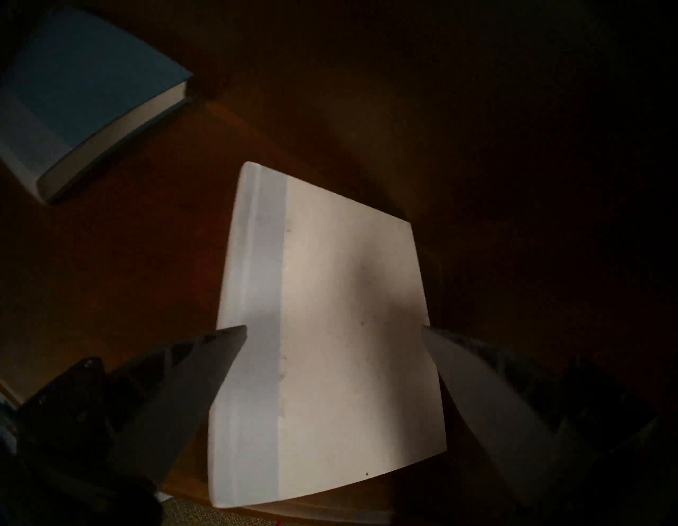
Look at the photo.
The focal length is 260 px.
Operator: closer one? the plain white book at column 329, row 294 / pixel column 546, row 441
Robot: pixel column 546, row 441
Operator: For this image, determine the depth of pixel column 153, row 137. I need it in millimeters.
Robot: 192 millimeters
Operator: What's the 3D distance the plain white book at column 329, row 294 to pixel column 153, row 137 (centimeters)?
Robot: 19.6 centimeters
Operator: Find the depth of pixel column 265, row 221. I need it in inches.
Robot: 7.8 inches
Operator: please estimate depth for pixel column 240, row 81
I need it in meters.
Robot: 0.220 meters
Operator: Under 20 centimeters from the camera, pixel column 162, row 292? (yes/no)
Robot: yes
